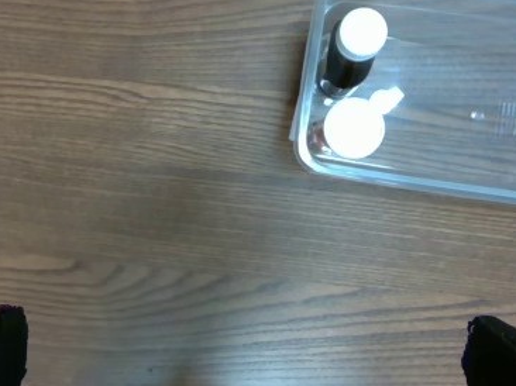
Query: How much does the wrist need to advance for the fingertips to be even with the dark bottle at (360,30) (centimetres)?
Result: 22.2
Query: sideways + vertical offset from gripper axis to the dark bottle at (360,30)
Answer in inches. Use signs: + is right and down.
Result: (+2.8, -1.0)
